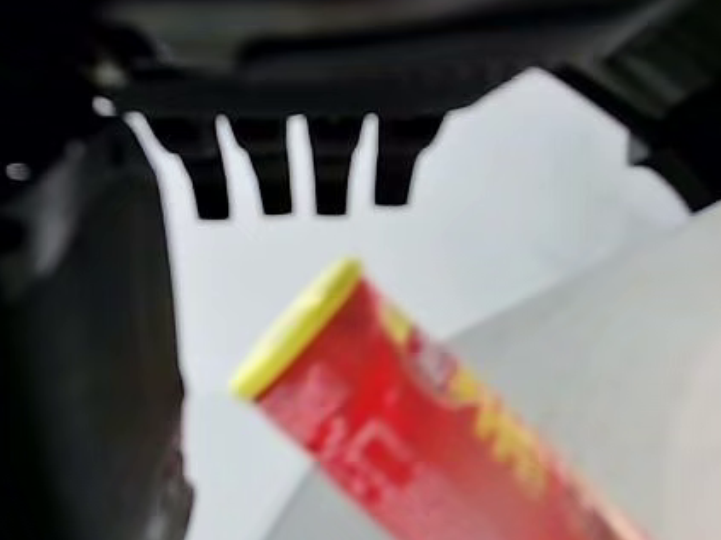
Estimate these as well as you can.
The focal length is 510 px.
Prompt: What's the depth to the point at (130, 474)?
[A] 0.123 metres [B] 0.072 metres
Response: [B]

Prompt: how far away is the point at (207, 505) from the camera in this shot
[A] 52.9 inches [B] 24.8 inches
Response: [B]

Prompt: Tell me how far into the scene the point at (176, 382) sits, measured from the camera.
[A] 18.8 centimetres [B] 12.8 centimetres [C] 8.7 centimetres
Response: [C]

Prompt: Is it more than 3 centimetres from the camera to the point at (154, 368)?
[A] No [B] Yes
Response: [B]

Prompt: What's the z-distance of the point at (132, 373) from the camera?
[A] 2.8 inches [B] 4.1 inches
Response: [A]

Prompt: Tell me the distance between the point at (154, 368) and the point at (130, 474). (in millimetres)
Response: 15 millimetres.

